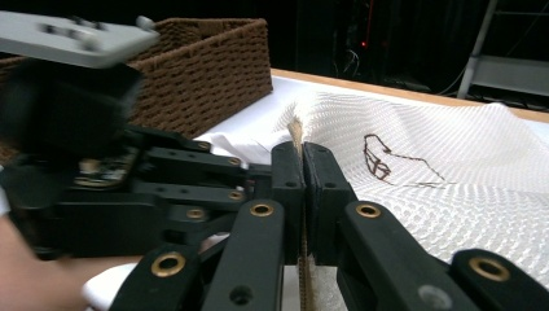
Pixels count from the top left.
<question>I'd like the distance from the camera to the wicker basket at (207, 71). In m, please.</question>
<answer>0.391 m.</answer>
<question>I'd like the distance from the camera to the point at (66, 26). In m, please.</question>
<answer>0.101 m.</answer>
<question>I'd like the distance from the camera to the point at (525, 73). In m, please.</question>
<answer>1.272 m.</answer>
